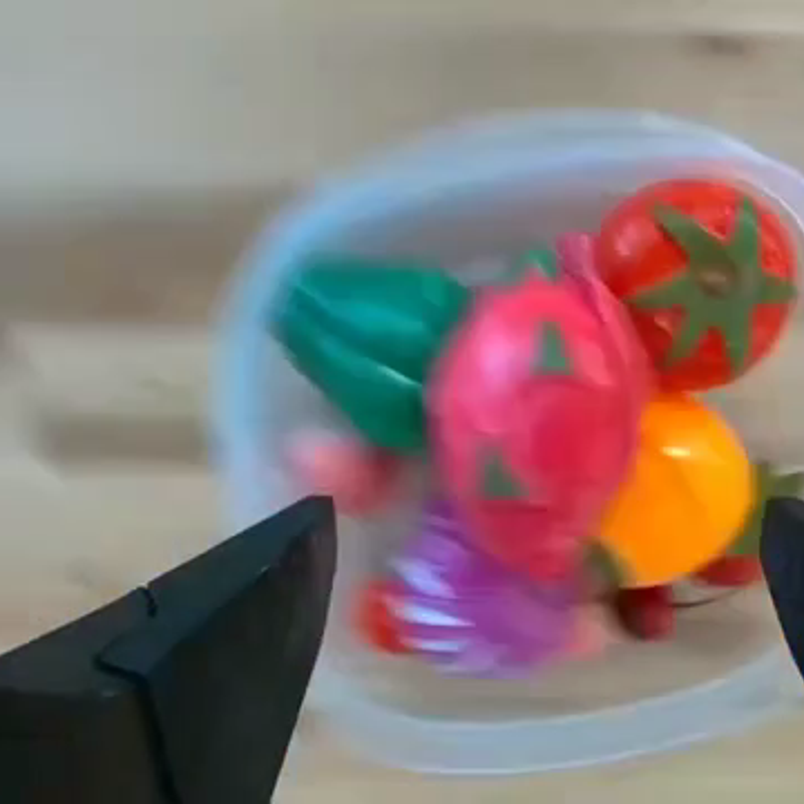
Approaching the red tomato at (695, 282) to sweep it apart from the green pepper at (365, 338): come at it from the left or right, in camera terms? Left
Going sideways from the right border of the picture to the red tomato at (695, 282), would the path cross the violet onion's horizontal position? No
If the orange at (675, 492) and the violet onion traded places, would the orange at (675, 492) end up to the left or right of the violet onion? Left
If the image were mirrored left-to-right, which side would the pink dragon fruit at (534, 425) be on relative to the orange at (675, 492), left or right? Right
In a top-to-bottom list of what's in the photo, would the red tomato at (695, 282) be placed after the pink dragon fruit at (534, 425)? No
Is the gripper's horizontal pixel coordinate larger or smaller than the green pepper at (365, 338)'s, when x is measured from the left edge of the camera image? Larger
